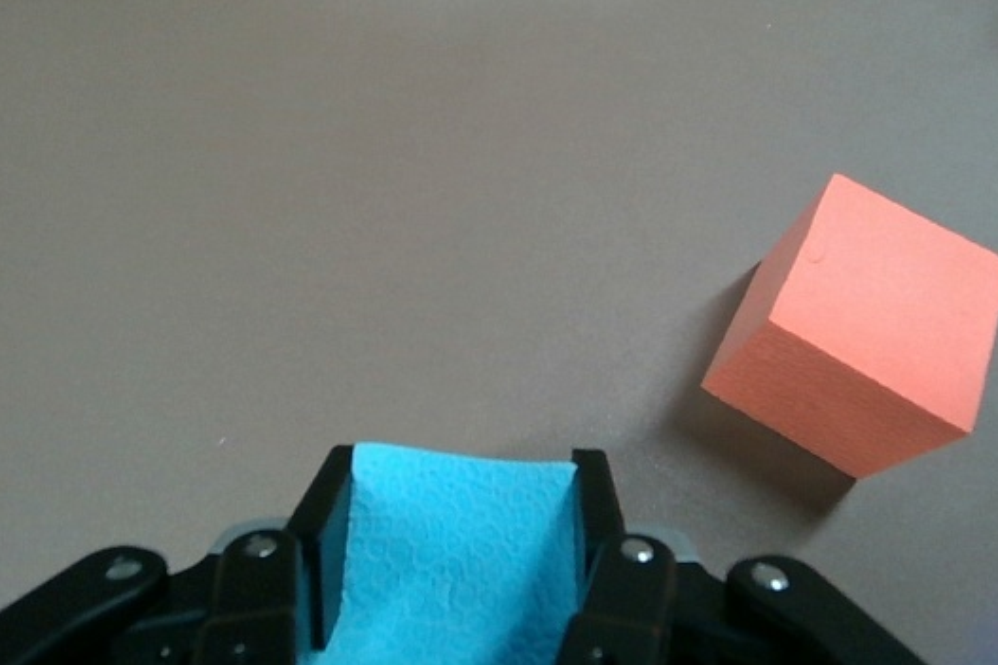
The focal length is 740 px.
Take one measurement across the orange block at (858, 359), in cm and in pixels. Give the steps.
Real size ~ 8.4 cm
Edge pixels: (811, 453), (930, 220)
Apparent size = sqrt((930 - 811)**2 + (453 - 220)**2) = 262 px
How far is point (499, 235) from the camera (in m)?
0.28
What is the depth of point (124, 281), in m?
0.25
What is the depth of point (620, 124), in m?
0.31
